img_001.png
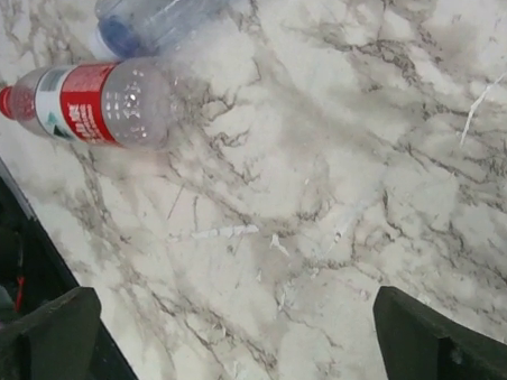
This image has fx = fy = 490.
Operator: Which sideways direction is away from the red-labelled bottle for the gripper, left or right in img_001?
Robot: Right.
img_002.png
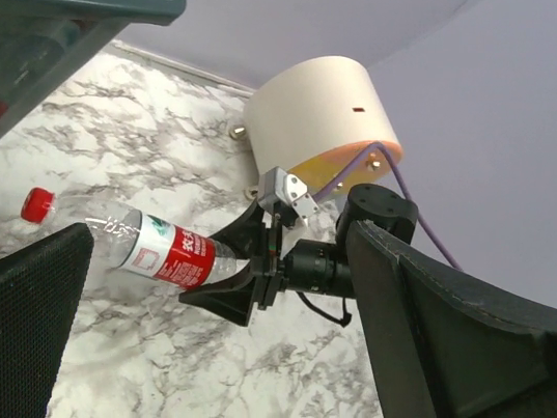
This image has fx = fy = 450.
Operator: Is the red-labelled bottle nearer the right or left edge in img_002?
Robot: Left.
